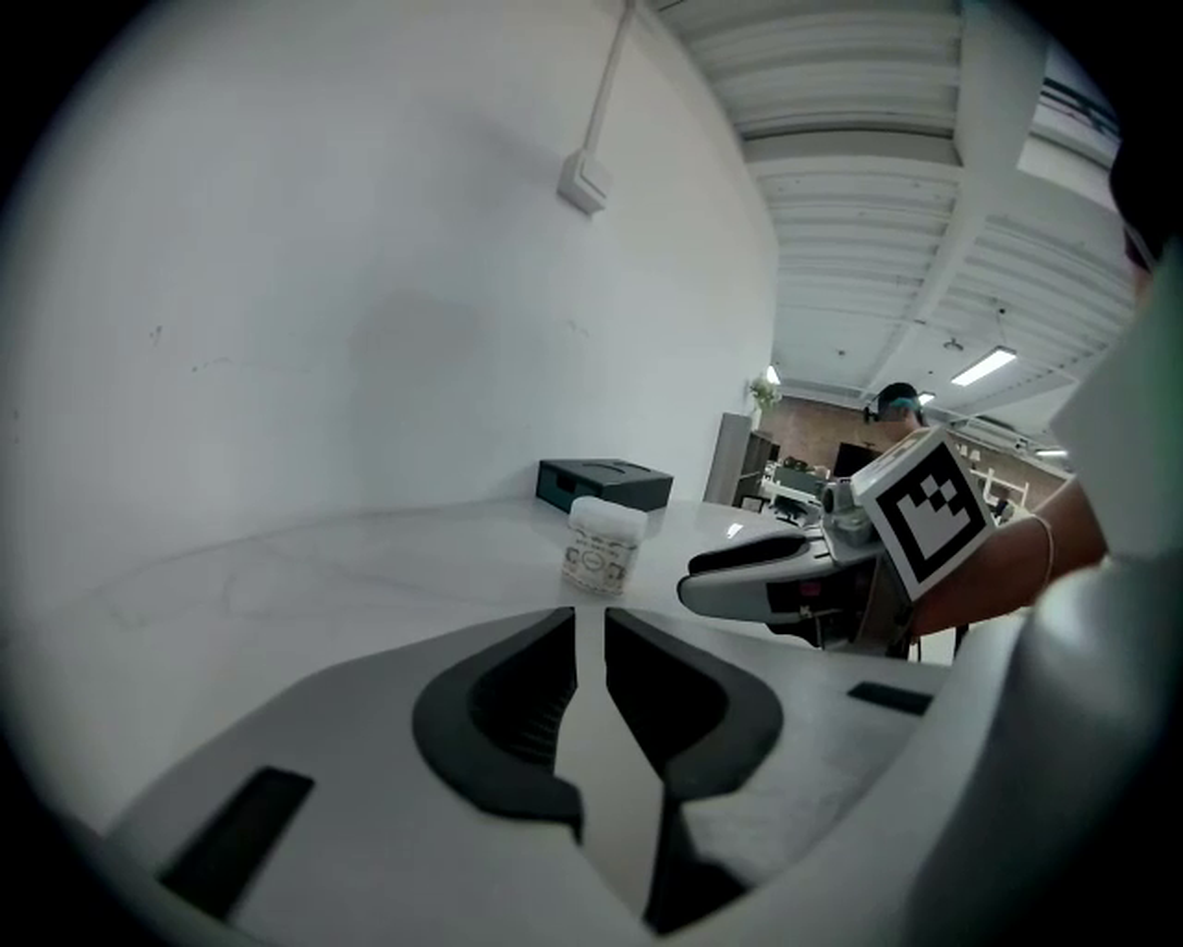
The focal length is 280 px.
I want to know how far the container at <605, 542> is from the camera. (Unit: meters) The camera is 0.244 meters from the container at <605, 542>.
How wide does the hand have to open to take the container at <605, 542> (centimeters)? About 6.0 centimeters, judging by the image.
